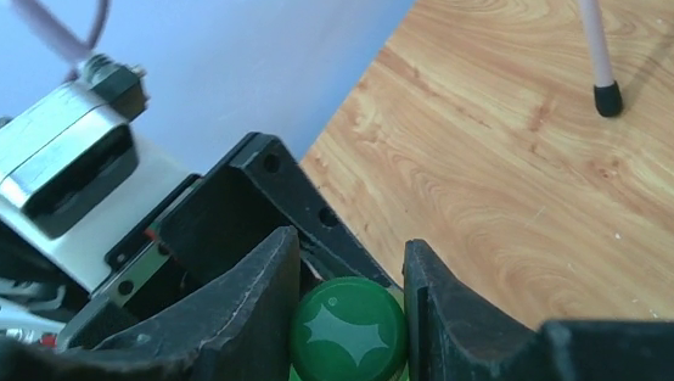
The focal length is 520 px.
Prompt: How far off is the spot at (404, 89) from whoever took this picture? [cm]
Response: Somewhere near 63.5 centimetres.

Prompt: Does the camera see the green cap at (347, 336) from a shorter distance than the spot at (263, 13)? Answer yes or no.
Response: yes

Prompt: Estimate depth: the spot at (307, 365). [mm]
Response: Estimated at 125 millimetres.

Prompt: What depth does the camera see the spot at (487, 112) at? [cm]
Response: Maybe 50.7 centimetres.

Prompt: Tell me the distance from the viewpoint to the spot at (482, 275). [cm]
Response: Roughly 42.9 centimetres.

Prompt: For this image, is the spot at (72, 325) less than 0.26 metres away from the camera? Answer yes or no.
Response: yes

